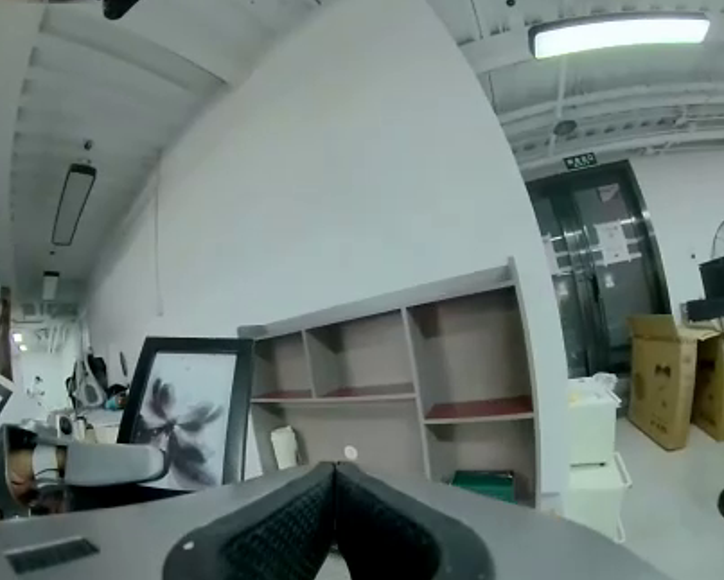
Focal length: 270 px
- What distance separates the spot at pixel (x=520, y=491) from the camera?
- 0.557 metres
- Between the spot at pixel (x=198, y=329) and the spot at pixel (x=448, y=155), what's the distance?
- 1.332 metres
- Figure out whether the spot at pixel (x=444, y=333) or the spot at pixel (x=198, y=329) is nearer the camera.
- the spot at pixel (x=444, y=333)
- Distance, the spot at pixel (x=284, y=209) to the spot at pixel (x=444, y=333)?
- 0.737 metres
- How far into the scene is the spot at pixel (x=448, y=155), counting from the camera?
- 0.748 metres
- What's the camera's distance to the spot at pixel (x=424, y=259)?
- 0.754 metres
